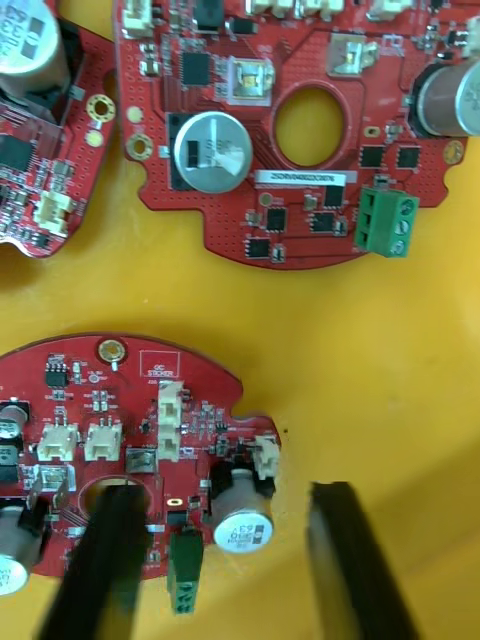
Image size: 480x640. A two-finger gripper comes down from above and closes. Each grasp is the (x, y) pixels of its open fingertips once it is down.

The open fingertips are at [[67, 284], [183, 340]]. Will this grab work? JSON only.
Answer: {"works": false, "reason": "misses"}

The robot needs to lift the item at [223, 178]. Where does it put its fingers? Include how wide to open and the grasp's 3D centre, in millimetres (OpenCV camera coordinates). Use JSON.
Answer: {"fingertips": [[124, 154], [284, 149]], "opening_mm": 38, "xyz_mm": [-6, -37, 92]}

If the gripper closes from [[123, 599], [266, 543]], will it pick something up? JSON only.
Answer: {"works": true}

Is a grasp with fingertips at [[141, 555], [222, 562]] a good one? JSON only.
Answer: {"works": true}

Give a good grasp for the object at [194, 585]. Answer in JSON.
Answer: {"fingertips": [[129, 555], [230, 565]]}

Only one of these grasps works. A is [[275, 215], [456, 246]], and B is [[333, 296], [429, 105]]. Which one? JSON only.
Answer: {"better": "A", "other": "blocked"}

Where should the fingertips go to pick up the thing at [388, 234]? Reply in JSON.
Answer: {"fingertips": [[326, 220], [428, 218]]}

